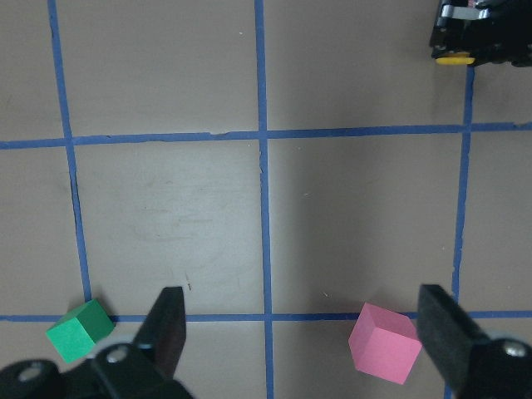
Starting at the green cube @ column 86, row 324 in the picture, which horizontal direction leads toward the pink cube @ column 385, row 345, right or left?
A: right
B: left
A
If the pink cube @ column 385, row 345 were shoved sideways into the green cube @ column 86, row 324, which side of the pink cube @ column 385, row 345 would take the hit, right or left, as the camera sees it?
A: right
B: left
B
